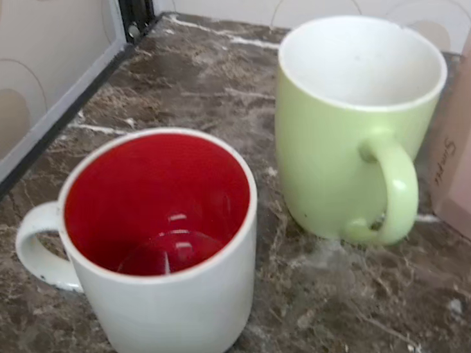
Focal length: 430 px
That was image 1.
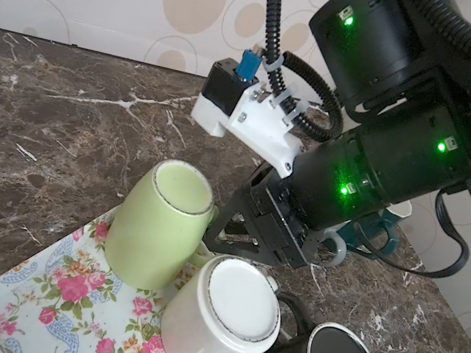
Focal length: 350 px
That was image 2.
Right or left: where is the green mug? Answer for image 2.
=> left
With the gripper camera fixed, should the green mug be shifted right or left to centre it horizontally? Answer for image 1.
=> left
